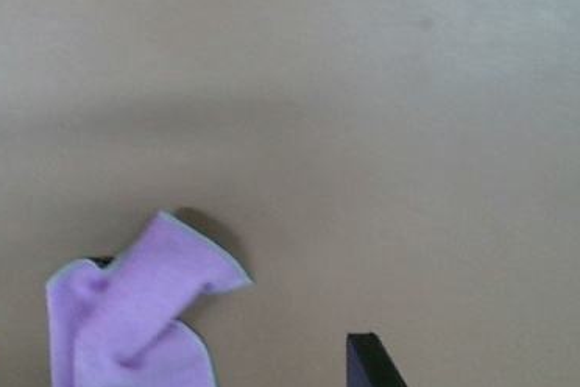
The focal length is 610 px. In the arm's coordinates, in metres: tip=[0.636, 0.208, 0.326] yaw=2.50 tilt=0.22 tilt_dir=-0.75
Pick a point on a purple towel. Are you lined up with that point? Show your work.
Purple towel: pixel (130, 362)
Where the gripper would land: (282, 158)
Offset right in the image ≈ -0.117 m
Offset up in the image ≈ -0.160 m
Image right, in the arm's axes = (cos(yaw), sin(yaw)) = (cos(2.50), sin(2.50)) = (-0.801, 0.598)
Image up, in the arm's axes = (-sin(yaw), cos(yaw)) = (-0.598, -0.801)
Move = offset right * image right + offset up * image up = -0.117 * (-0.801, 0.598) + (-0.160) * (-0.598, -0.801) = (0.189, 0.058) m
Goal = tip + move = (0.636, 0.208) + (0.189, 0.058) = (0.825, 0.266) m
Length of the move = sqrt(0.189^2 + 0.058^2) = 0.198 m
Lined up (within 0.02 m)? 0.198 >= 0.02, so no
